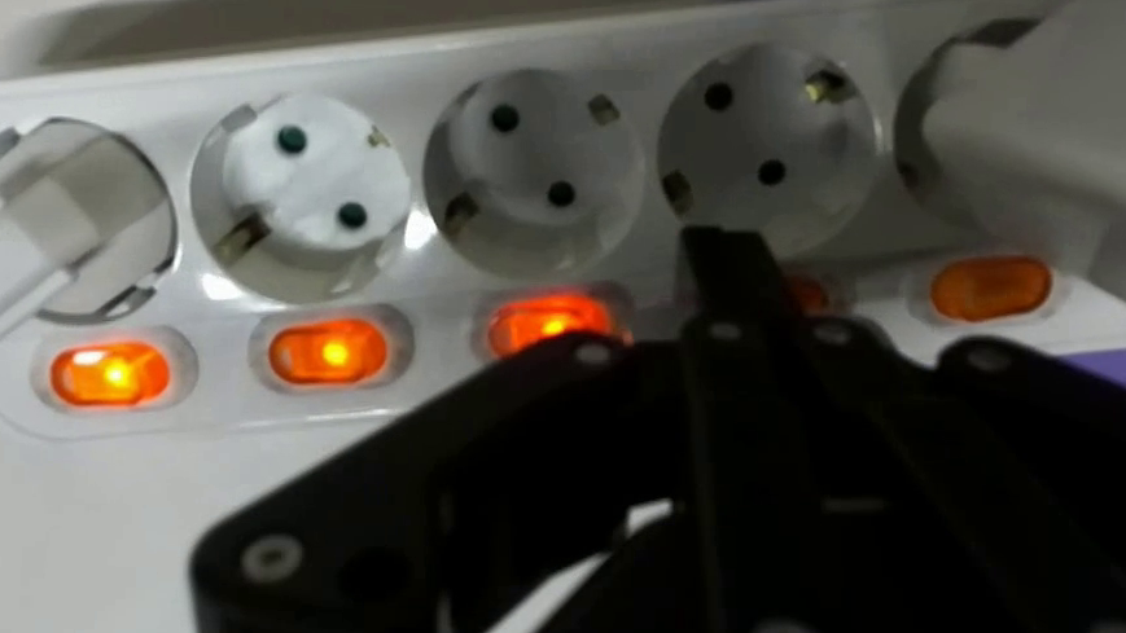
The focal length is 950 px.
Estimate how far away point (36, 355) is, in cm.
17.9
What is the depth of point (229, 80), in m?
0.165
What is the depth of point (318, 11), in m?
0.201
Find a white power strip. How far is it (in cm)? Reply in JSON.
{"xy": [525, 201], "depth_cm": 18.8}
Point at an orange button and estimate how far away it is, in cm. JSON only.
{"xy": [323, 354], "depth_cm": 18.0}
